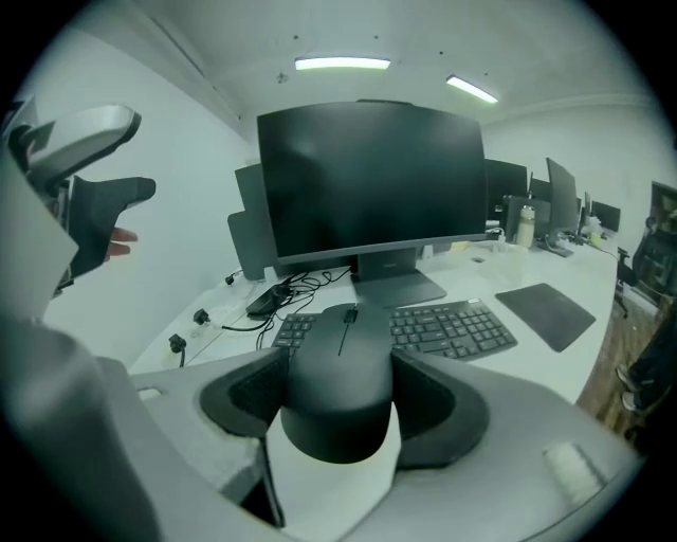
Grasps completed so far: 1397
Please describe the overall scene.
A gripper holds a dark computer mouse above a white desk in an office. A monitor, a keyboard, a dark mat and some tangled black cables are on the desk. Further monitors stand in the background beneath bright ceiling lights.

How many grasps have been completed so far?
A total of 1397 grasps have been completed so far.

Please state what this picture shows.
The picture shows a gripper holding a dark computer mouse in front of a keyboard and a monitor on an office desk.

Please report the distance between the lens and point (382, 197). Give it in centimetres.
30.0 cm

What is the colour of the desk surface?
White

